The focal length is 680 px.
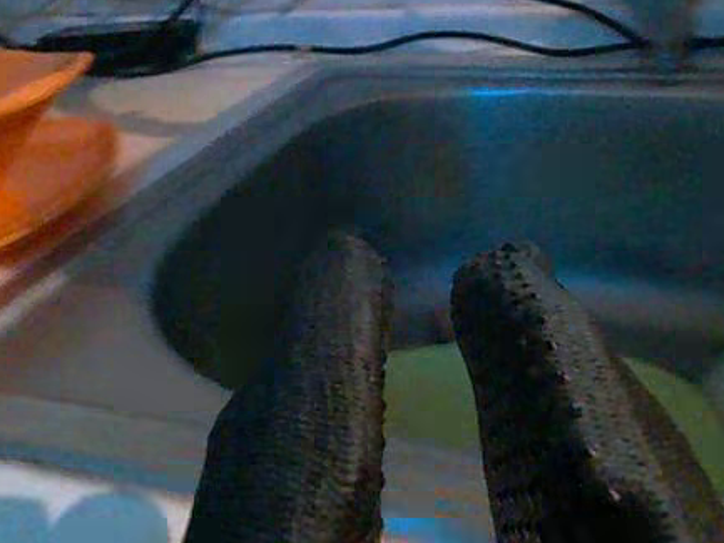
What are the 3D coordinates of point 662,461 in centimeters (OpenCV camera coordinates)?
(2.8, 1.8, 6.2)

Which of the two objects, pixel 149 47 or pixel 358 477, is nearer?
pixel 358 477

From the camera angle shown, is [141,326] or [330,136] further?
[330,136]

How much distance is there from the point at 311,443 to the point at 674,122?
441 millimetres

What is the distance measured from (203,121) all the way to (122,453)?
299 millimetres

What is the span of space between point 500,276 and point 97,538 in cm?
11.7

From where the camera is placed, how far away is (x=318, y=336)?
75 millimetres

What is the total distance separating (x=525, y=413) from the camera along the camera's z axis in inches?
2.83

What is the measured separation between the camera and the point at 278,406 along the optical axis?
0.07 m

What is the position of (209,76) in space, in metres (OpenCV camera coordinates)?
(-0.123, -0.159, 0.533)

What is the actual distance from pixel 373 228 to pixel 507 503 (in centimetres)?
41.1

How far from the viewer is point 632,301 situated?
48.8 centimetres

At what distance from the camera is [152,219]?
0.979ft

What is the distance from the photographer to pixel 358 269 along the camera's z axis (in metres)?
0.09

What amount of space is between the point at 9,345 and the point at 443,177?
1.077ft

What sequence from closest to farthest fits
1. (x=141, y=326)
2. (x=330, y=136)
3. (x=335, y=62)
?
(x=141, y=326), (x=330, y=136), (x=335, y=62)

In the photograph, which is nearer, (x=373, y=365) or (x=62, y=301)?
(x=373, y=365)

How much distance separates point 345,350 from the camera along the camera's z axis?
0.07 metres

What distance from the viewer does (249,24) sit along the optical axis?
0.58 meters

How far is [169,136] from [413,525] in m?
0.33

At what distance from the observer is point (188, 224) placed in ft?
1.00

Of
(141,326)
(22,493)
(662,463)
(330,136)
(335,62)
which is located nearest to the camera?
(662,463)

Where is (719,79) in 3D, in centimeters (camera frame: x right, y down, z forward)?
(23.9, -12.8, 42.9)
